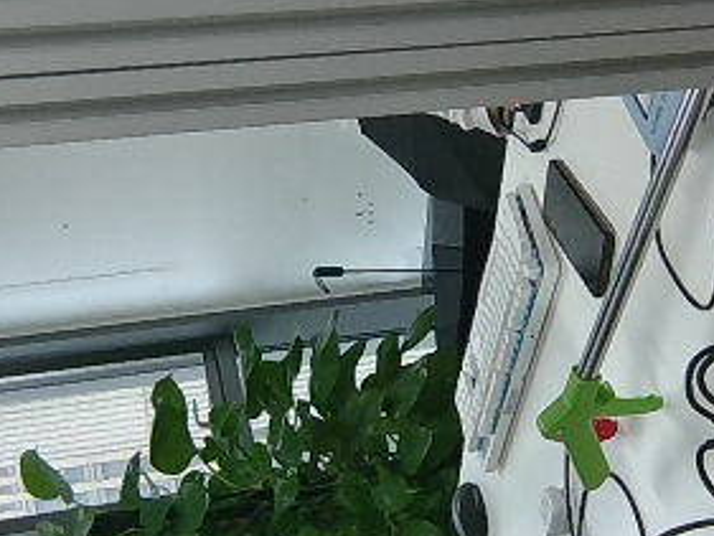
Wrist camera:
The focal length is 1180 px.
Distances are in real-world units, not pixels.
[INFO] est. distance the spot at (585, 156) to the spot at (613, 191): 7 cm
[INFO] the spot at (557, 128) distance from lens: 123 cm
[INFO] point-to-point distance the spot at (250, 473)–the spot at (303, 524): 20 cm
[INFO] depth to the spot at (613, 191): 111 cm
